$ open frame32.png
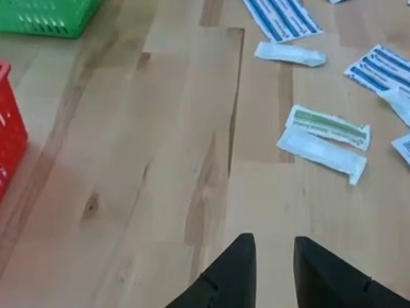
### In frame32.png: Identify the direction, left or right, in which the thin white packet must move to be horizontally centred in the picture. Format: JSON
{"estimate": "left"}

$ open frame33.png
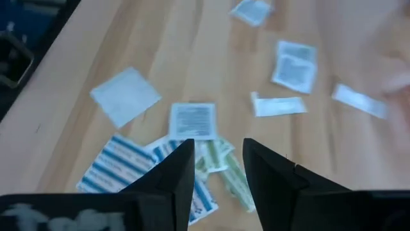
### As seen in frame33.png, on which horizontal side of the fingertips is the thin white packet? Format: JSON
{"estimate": "right"}

